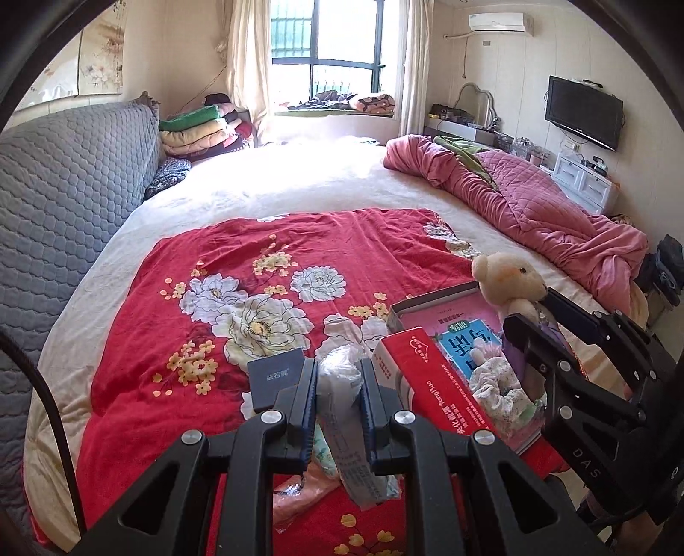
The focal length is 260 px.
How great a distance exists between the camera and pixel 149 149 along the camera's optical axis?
995mm

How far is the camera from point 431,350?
0.295 metres

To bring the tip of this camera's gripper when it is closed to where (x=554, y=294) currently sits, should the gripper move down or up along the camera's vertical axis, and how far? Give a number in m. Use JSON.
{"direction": "up", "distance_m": 0.038}

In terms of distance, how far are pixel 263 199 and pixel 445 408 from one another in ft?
2.692

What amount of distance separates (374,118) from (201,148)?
2.062m

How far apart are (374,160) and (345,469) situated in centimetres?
145.4

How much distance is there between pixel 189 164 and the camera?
126.2 cm

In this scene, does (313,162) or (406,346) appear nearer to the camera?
(406,346)

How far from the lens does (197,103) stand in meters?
1.701

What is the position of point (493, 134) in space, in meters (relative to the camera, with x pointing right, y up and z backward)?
(1.642, 1.758, -2.033)

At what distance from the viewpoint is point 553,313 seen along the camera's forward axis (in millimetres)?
136

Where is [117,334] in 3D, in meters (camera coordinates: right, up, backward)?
(-0.415, -0.066, -0.359)

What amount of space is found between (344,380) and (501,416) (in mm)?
248

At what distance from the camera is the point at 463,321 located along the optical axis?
0.438 m

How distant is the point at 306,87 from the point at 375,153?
2.295 meters

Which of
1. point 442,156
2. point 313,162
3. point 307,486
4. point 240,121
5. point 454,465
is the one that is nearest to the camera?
point 454,465

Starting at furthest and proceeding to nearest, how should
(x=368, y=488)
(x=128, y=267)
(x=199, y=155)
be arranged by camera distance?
(x=199, y=155)
(x=128, y=267)
(x=368, y=488)

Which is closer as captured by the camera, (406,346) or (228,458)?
(228,458)

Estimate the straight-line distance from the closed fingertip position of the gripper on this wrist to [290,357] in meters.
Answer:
0.196

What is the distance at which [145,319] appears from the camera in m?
0.398

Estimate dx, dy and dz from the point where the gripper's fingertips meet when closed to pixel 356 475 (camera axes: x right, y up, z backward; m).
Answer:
(0.008, -0.042, 0.034)

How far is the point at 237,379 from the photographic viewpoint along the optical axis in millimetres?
349

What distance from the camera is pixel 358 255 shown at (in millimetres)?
583

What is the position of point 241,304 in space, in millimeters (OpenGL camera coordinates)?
(-181, -9, -465)

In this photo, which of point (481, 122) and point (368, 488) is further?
point (481, 122)

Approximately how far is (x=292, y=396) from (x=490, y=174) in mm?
1230

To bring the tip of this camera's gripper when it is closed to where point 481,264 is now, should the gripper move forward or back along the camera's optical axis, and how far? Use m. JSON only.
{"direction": "forward", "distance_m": 0.020}
